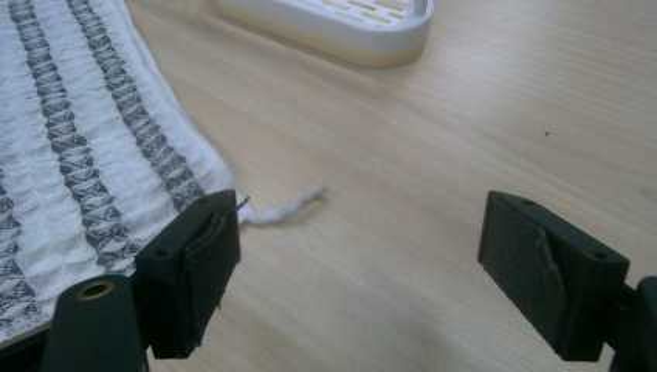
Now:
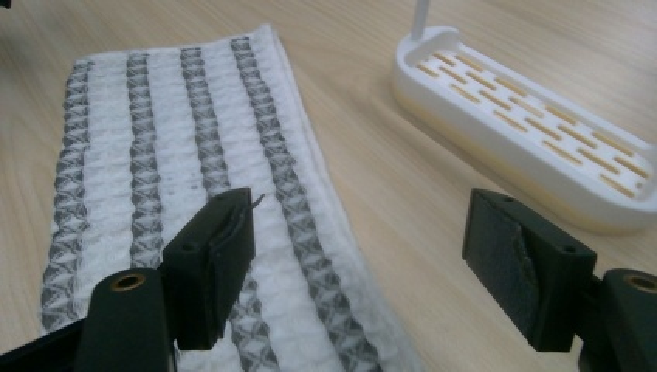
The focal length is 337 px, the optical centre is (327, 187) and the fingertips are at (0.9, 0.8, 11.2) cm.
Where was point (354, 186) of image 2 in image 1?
[180, 72]
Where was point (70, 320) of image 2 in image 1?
out of view
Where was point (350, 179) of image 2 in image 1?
[177, 67]
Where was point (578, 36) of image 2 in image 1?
out of view
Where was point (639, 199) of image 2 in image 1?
[393, 22]
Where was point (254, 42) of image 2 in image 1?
out of view
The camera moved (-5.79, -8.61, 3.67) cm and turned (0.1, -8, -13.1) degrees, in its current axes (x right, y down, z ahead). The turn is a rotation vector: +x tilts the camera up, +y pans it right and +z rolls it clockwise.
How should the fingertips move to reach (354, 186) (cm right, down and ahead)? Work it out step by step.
Match in image 1: (180, 72)
Lens distortion: small
Without the rotation = (180, 72) rotated by (-0.1, 8, 13.1) degrees = (261, 54)
Parallax in y = 54 - 186 = -132 px
Pixels from centre = 54 - 187 = -133 px
Depth = (focal length * move down - pixels from centre * move ahead) / parallax = (337 * (-8.61) - (-133) * 3.67) / (-132) = (-2901.57 - (-488.11)) / (-132) = -2413.46 / (-132) = 18.3 cm
Right of the camera = (x - centre x) * depth / focal length = (354 - 327) * 18.3 / 337 = 1.5 cm
Down from the camera = (y - centre y) * depth / focal length = (186 - 187) * 18.3 / 337 = -0.1 cm
Offset = (right, down, depth) - fingertips = (1.5, -0.1, 18.3) - (0.9, 0.8, 11.2) = (0.6, -0.9, 7.1) cm
Would the fingertips close on that exact spot? no
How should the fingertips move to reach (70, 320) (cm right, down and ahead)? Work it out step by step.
Match in image 1: out of view, so can't triangulate
Depth ~ 14.1 cm
Right of the camera = (x - centre x) * depth / focal length = (70 - 327) * 14.1 / 337 = -10.8 cm
Down from the camera = (y - centre y) * depth / focal length = (320 - 187) * 14.1 / 337 = 5.6 cm
Offset = (right, down, depth) - fingertips = (-10.8, 5.6, 14.1) - (0.9, 0.8, 11.2) = (-11.7, 4.8, 2.9) cm
Would the fingertips close on that exact spot? no
